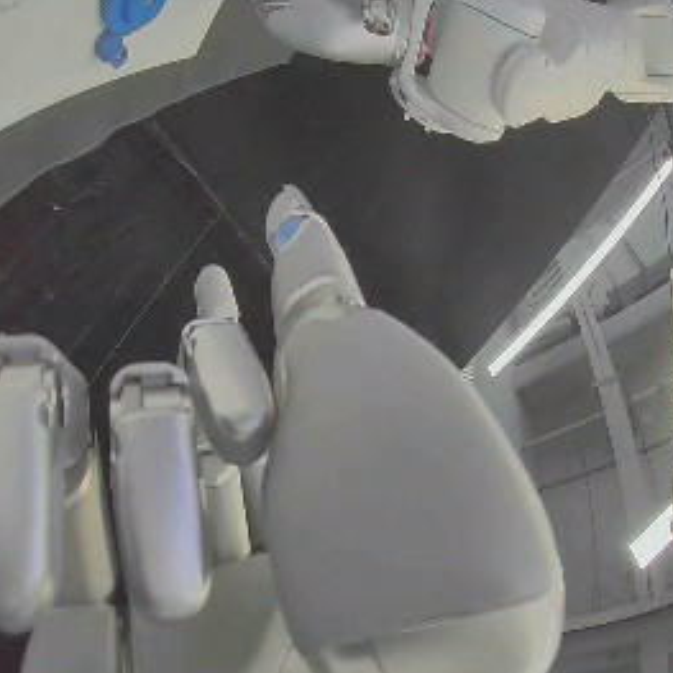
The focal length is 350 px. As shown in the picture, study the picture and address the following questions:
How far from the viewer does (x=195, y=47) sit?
0.324m

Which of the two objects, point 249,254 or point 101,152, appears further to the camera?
point 249,254

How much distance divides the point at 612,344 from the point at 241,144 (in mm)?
3086

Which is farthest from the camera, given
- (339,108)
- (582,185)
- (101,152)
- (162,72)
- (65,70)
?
(582,185)

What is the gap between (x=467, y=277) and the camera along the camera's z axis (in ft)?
3.912

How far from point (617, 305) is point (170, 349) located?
3504mm

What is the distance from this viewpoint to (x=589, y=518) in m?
2.090

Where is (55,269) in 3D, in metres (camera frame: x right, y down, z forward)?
(-0.590, -0.117, 0.570)

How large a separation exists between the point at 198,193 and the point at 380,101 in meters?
0.543

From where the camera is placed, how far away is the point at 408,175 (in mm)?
991

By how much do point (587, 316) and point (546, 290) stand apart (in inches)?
15.09

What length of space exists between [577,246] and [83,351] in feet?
11.530

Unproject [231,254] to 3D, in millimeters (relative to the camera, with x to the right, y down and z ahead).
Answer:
(-287, -182, 911)

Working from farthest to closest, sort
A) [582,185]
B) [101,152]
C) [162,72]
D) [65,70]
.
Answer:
[582,185] → [101,152] → [162,72] → [65,70]

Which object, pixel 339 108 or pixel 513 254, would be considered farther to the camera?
pixel 513 254

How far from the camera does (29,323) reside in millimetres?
517

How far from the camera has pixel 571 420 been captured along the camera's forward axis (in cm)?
247.6

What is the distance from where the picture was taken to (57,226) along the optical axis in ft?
1.906

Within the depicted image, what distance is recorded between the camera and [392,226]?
105.5 centimetres

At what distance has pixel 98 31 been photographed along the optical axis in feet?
0.584

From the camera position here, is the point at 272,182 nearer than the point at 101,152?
No

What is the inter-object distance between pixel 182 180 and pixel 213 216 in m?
0.117

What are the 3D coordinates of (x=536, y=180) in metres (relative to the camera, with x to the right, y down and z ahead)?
(0.713, -0.441, 1.071)
